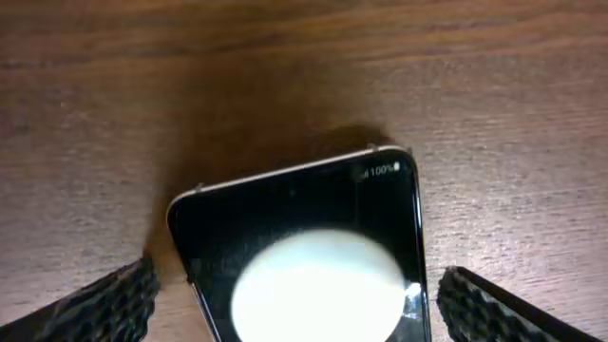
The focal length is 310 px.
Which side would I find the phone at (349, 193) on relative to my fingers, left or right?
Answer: I'm going with right.
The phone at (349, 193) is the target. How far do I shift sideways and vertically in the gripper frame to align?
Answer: It's 0.5 inches to the right and 1.1 inches up in the gripper's frame.
